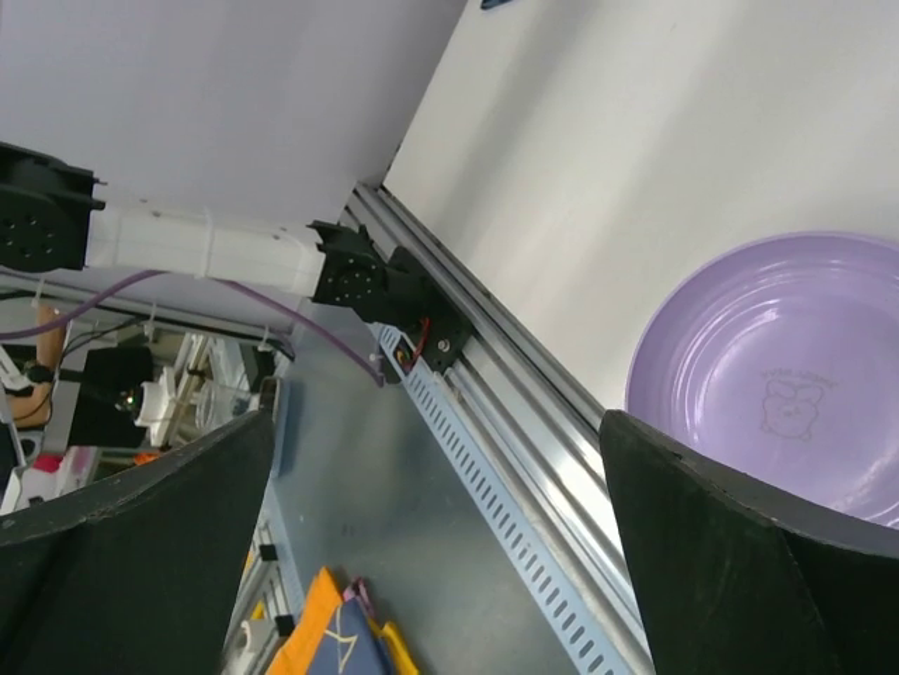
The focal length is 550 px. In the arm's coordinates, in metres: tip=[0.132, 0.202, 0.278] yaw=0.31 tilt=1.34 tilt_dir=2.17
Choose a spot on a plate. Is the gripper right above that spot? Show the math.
Plate: at (787, 380)
Where the gripper would land: (802, 476)
Error right in the picture ~ 0.002 m
Error up in the picture ~ 0.057 m
Picture right, in the arm's axes = (cos(yaw), sin(yaw)) = (cos(0.31), sin(0.31)) = (0.952, 0.305)
Picture up, in the arm's axes = (-sin(yaw), cos(yaw)) = (-0.305, 0.952)
Move = error right * picture right + error up * picture up = 0.002 * (0.952, 0.305) + 0.057 * (-0.305, 0.952) = (-0.015, 0.055) m
New position = tip + move = (0.132, 0.202) + (-0.015, 0.055) = (0.117, 0.257) m
Distance to move = sqrt((-0.015)**2 + 0.055**2) = 0.057 m
Lined up (within 0.02 m)? 0.057 >= 0.02, so no
